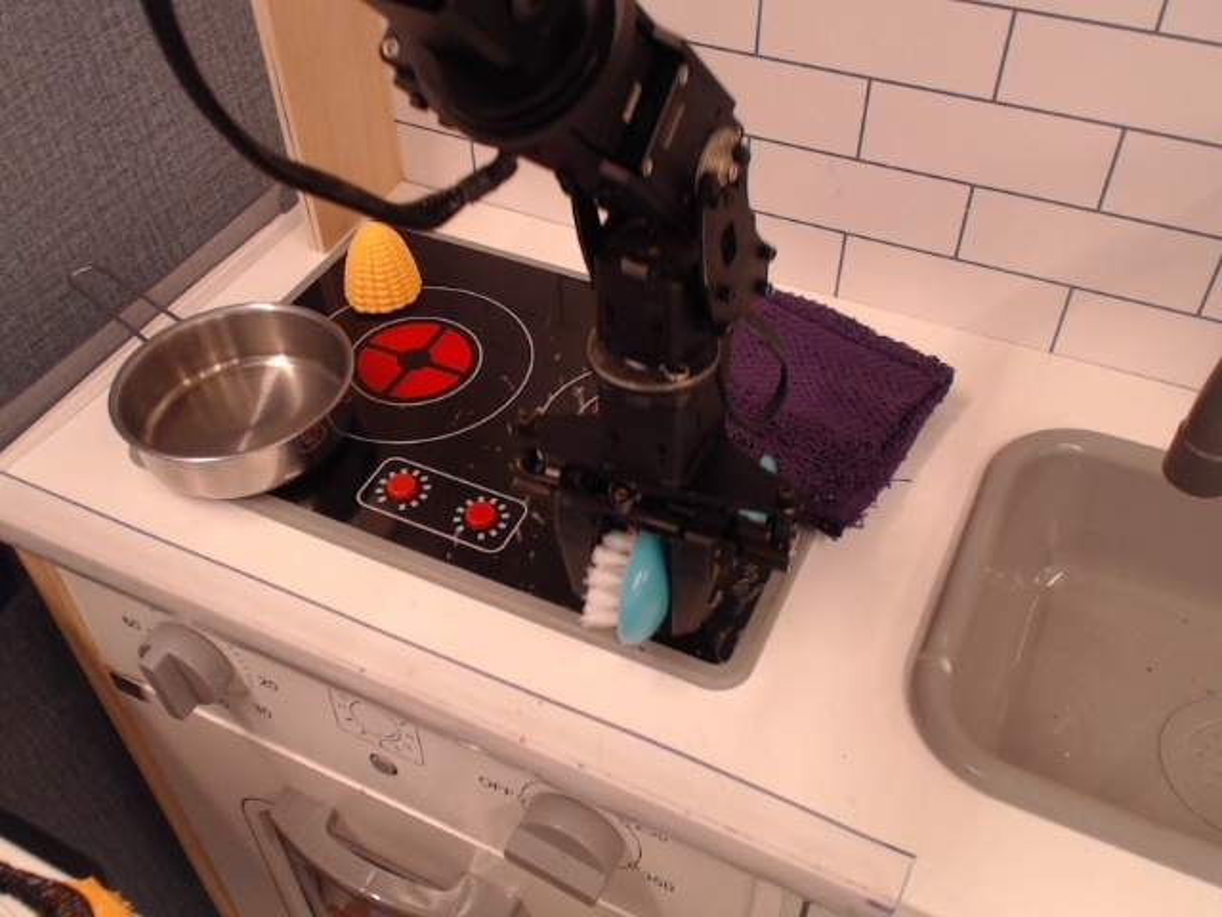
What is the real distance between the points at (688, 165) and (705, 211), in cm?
1.8
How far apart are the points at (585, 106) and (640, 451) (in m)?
0.15
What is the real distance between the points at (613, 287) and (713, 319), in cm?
3.0
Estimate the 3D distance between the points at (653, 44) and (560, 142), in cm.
3.7
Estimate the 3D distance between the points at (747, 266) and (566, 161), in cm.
8.4
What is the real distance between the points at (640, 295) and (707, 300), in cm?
1.9
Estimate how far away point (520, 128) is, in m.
0.24
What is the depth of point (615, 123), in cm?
26.0
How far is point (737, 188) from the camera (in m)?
0.31
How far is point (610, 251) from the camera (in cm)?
32.8
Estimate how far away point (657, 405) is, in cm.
35.2
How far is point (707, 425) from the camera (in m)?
0.38
